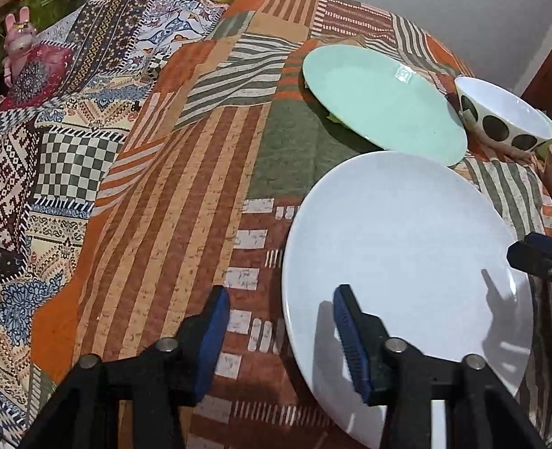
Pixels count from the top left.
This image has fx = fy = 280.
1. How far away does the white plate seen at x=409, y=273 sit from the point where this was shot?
Roughly 0.149 metres.
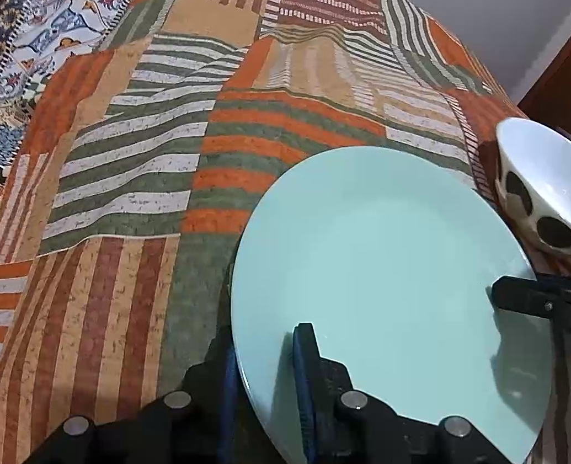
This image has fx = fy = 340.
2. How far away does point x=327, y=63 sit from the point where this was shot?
Roughly 0.293 metres.
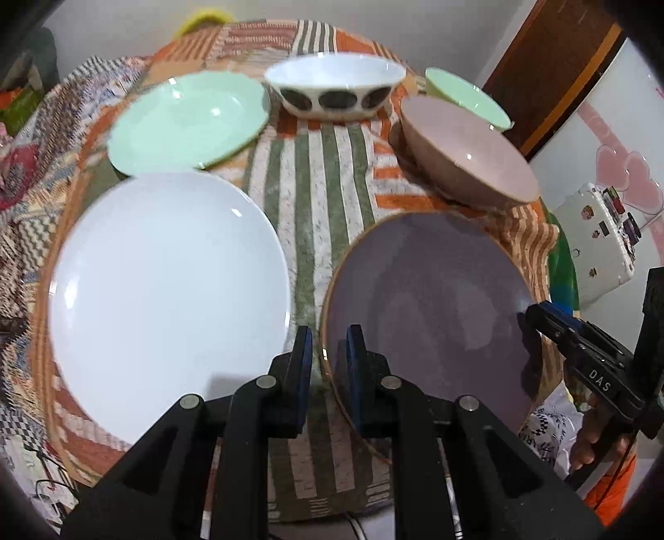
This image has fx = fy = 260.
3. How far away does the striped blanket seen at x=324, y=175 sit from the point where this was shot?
Roughly 0.187 metres.
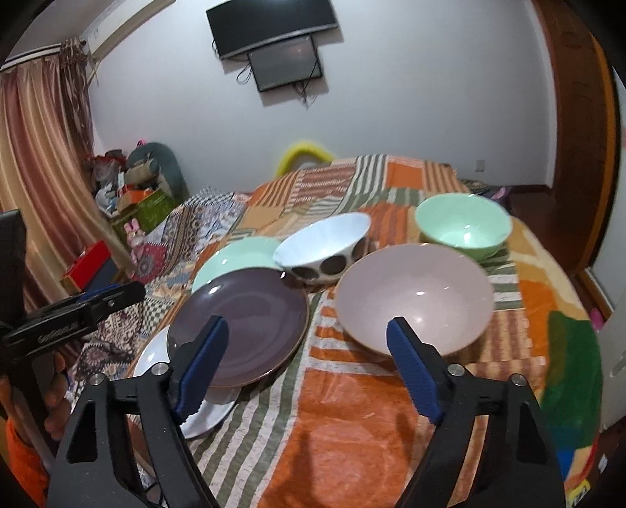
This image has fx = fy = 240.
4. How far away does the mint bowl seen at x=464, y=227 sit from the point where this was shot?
Roughly 0.314 metres.
